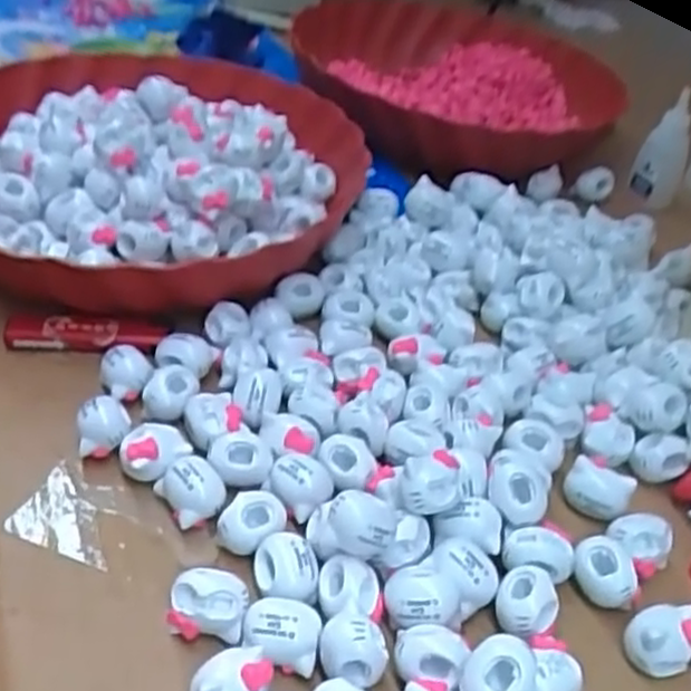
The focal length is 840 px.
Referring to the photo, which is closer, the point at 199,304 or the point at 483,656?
the point at 483,656

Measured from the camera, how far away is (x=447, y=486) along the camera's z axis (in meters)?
0.304

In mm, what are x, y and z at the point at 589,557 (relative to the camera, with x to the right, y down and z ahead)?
(90, 78, 308)

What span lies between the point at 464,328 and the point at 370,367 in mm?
61

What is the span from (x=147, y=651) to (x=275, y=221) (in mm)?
225

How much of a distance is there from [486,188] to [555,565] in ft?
0.835

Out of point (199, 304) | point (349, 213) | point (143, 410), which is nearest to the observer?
point (143, 410)

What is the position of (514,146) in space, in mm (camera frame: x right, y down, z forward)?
(102, -121, 517)

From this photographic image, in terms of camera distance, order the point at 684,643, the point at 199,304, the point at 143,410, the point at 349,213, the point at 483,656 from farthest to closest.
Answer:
the point at 349,213
the point at 199,304
the point at 143,410
the point at 684,643
the point at 483,656

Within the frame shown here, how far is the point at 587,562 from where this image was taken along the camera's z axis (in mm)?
308

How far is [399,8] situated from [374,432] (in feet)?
1.478

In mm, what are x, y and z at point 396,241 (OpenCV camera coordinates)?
(27, -56, 452)

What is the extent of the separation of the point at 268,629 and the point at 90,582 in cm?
7.1

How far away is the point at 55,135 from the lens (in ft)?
1.411

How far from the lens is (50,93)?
0.501 metres

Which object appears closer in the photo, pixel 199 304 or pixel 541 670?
pixel 541 670

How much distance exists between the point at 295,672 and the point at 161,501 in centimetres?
8.7

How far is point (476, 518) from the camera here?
1.023 feet

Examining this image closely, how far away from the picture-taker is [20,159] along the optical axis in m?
0.434

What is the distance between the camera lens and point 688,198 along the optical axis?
572mm

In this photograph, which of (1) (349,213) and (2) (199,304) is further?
(1) (349,213)

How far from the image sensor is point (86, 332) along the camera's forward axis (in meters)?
0.381

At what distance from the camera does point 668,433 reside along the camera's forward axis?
1.172 ft
